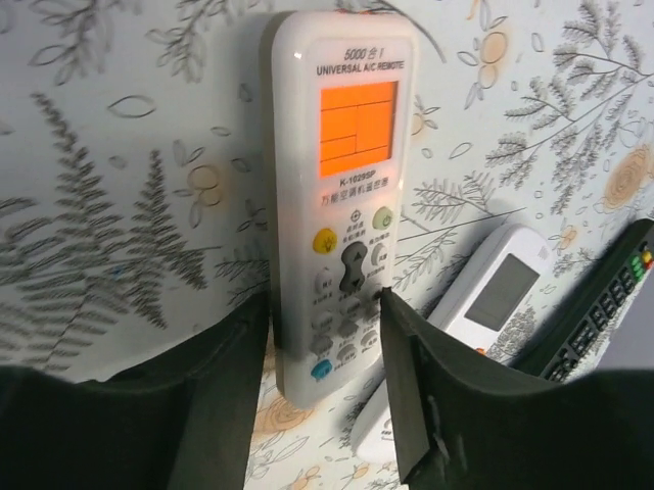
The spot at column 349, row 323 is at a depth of 145 mm.
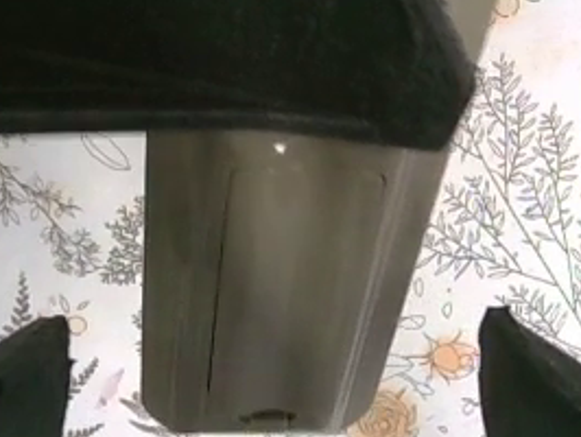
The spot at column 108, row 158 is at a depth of 301 mm.
